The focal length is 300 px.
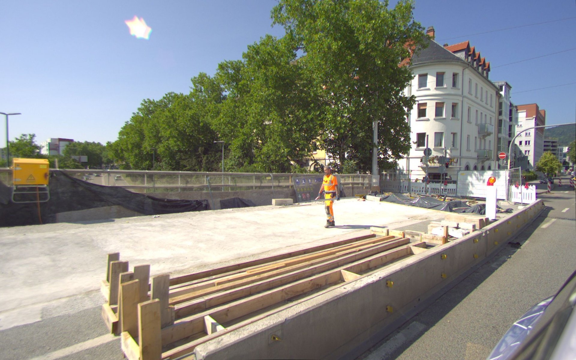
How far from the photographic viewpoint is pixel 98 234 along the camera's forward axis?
6.88 meters

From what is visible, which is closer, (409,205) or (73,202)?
(73,202)

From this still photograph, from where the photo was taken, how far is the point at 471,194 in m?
19.7

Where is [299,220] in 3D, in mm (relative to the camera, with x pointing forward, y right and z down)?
(9719, 511, 1396)

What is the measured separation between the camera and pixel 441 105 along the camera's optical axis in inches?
1371

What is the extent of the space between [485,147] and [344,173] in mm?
31487

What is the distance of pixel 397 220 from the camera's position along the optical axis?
419 inches

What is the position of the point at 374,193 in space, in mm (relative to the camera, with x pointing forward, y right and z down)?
(18848, 5707, 1016)

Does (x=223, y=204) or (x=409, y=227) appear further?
(x=223, y=204)

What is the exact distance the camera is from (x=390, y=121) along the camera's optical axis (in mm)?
23675

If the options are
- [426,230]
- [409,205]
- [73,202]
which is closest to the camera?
[426,230]

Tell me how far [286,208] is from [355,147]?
14656 mm

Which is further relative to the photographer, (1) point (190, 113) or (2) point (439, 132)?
(1) point (190, 113)

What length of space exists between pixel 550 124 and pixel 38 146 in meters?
60.4

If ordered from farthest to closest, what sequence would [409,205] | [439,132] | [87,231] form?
1. [439,132]
2. [409,205]
3. [87,231]

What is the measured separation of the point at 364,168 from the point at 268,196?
1273cm

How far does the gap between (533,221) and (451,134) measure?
92.6ft

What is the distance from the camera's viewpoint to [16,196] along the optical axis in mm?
8086

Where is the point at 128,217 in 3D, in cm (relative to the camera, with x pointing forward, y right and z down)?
(912, -475, 121)

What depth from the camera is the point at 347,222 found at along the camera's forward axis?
9834 millimetres

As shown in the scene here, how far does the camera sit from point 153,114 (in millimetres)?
56520

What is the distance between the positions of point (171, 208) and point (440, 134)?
33.6m

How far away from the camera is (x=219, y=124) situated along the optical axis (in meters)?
29.9
